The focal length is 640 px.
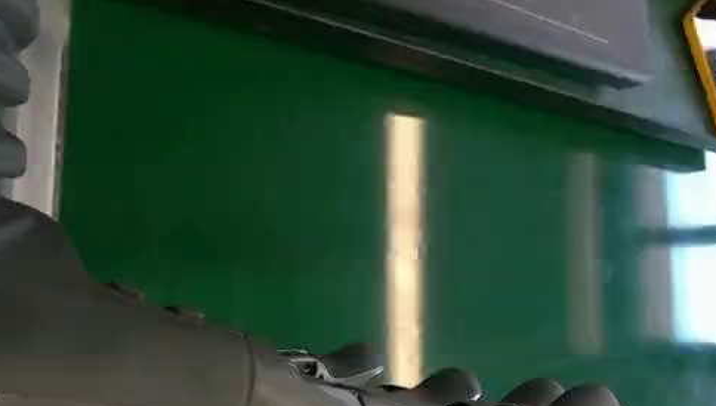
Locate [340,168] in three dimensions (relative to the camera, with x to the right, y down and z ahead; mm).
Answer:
(-9, -22, 407)

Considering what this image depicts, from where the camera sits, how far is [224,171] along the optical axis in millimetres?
362

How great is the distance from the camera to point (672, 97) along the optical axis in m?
0.577

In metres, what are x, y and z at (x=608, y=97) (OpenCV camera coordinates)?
(0.208, -0.088, 0.508)

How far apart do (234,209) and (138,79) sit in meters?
0.081

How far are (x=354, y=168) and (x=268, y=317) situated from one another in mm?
108

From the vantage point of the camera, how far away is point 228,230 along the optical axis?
0.360 metres

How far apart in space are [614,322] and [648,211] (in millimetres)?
131

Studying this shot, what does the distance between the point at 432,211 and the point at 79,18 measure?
23.9 cm

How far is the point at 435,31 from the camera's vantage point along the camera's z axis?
37.4 cm

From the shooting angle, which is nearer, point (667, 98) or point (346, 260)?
point (346, 260)

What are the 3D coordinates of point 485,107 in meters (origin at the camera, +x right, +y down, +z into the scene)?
(0.100, -0.074, 0.490)

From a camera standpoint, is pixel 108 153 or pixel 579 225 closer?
pixel 108 153

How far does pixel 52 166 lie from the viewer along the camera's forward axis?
0.311 meters

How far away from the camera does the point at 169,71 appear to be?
0.349m

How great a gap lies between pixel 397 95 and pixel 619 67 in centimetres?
17.4

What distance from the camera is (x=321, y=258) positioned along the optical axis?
39.2 cm

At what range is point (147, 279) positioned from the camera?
0.333 meters

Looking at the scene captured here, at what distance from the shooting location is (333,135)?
406 mm

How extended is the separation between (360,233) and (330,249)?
24mm
